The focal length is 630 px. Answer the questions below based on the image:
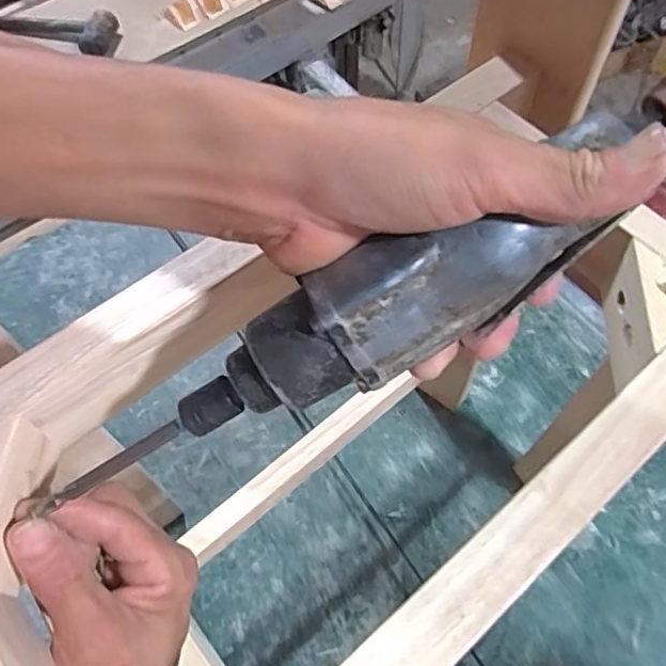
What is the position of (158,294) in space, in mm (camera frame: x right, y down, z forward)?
(-86, -19, 310)

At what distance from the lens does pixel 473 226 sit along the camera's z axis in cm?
22.4

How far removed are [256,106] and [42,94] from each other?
7.7 centimetres

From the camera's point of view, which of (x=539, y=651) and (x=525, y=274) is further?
(x=539, y=651)

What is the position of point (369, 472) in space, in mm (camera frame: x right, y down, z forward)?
(51, 189, 855)

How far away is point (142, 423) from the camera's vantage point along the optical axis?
2.856ft

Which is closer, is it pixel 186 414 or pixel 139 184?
pixel 139 184

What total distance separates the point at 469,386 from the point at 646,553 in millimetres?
294

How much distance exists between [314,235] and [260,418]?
666 millimetres

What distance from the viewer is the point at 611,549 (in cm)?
76.7

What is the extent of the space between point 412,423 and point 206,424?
64.3 cm

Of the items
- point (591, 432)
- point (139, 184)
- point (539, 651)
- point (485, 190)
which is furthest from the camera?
point (539, 651)

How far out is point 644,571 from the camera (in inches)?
29.82

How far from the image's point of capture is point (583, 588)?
0.754m

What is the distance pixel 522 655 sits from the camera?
0.708 metres

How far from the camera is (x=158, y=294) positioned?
1.018 ft

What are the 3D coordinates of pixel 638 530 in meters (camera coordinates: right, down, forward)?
(0.382, 0.247, 0.783)

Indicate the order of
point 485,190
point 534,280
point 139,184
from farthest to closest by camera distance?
point 534,280 → point 139,184 → point 485,190

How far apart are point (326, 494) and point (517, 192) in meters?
0.674

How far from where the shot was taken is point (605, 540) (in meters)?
0.766

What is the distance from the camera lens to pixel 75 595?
272mm

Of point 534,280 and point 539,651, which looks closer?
point 534,280

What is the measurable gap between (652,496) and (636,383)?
61.4cm
